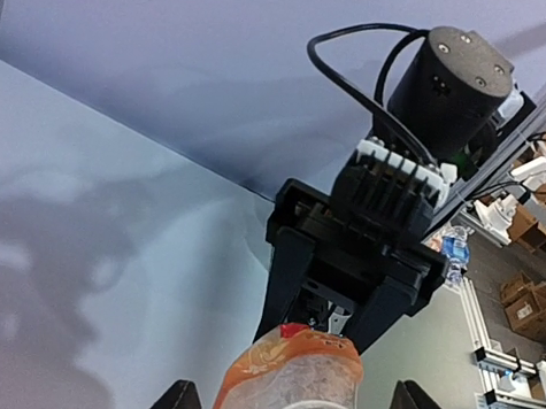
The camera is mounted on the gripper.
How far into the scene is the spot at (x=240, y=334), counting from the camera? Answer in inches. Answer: About 20.2 in.
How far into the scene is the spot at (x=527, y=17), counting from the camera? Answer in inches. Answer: About 20.3 in.
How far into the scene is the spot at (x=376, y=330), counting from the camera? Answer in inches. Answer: About 7.1 in.
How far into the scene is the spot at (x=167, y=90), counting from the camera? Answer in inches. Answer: About 26.6 in.
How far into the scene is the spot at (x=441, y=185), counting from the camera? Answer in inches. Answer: About 5.0 in.
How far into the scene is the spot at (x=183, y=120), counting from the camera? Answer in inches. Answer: About 27.9 in.
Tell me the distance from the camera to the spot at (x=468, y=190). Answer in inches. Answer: About 27.9 in.
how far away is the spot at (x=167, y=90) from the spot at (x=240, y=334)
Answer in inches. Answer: About 17.4 in.
